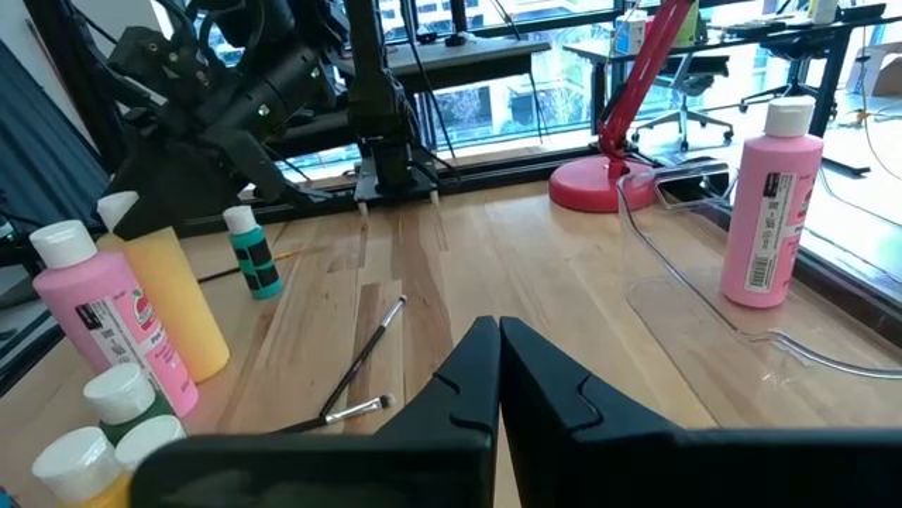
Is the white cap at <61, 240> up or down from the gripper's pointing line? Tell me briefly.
Move the gripper down.
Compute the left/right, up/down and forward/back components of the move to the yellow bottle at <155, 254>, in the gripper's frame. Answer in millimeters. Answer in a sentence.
Shift 237 millimetres to the left, 62 millimetres down and 219 millimetres forward.
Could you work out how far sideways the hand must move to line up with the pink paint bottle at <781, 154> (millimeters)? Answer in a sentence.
The left-right offset of the pink paint bottle at <781, 154> with respect to the end effector is 217 millimetres to the right.
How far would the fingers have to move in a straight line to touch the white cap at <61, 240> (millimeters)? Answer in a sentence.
Right now, the white cap at <61, 240> is 311 millimetres from the gripper tips.
